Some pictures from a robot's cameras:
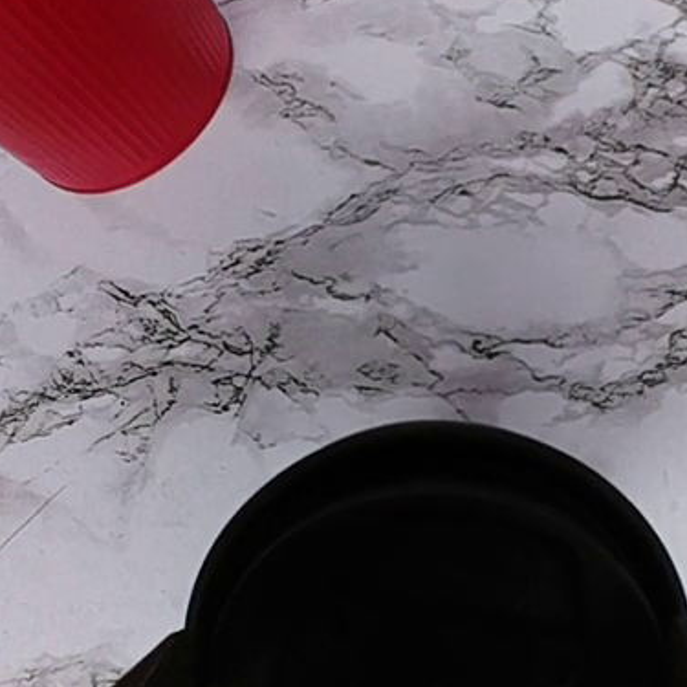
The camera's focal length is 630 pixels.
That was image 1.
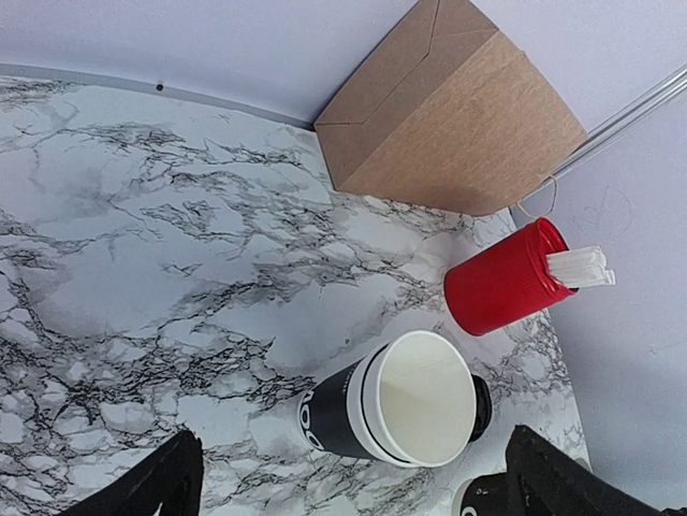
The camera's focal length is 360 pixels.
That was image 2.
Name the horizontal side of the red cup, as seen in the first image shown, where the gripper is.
right

